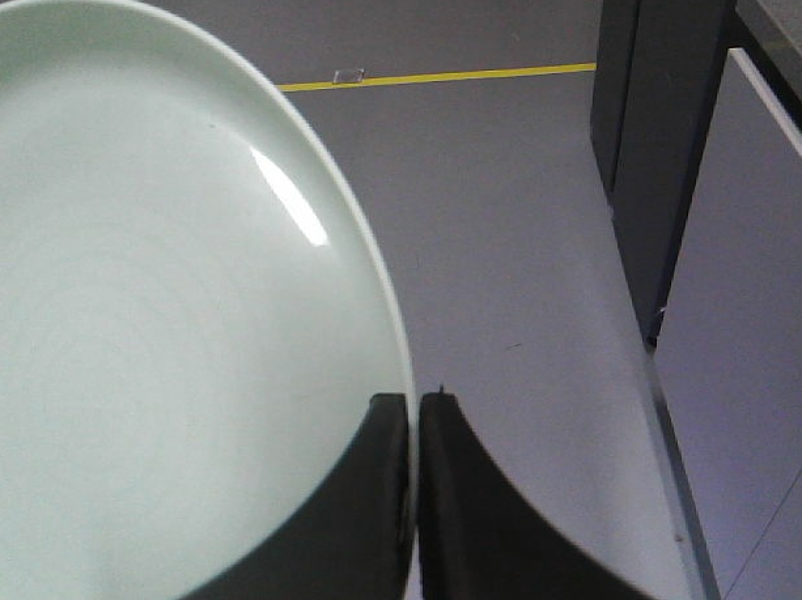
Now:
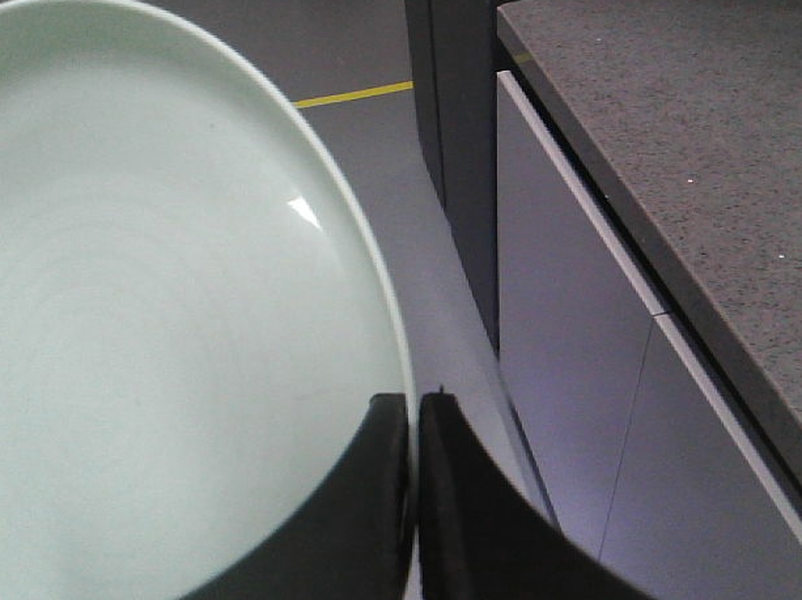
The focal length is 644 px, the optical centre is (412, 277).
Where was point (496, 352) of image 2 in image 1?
[649, 347]
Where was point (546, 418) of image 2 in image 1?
[706, 414]
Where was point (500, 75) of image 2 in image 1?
[733, 52]
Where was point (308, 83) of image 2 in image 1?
[481, 53]
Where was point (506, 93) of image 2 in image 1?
[738, 72]
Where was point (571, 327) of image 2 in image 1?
[771, 320]
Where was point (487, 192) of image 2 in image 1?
[677, 177]
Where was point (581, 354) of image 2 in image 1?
[779, 349]
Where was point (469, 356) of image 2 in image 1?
[615, 343]
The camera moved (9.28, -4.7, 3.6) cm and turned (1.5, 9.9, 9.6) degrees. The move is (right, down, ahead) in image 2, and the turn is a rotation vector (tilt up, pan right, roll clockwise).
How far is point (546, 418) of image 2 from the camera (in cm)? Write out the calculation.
Same point in image 1: (706, 414)
Lens distortion: small
With the camera's turn undone = (706, 414) rotated by (-1.5, -9.9, -9.6) degrees = (600, 383)
Parallax in x = 600 - 546 = 54 px
Pixels from centre = 600 - 412 = 188 px
Depth = (focal length · move right - pixels from centre · move ahead) / parallax = (644 · 9.28 - 188 · 3.6) / 54 = (5976.32 - 676.8) / 54 = 5299.52 / 54 = 98.1 cm
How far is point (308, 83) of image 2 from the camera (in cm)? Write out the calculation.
Same point in image 1: (481, 53)
Lens distortion: small
With the camera's turn undone = (481, 53) rotated by (-1.5, -9.9, -9.6) degrees = (333, 72)
Parallax in x = 333 - 308 = 25 px
Pixels from centre = 333 - 412 = -79 px
Depth = (focal length · move right - pixels from centre · move ahead) / parallax = (644 · 9.28 - (-79) · 3.6) / 25 = (5976.32 - (-284.4)) / 25 = 6260.72 / 25 = 250.4 cm
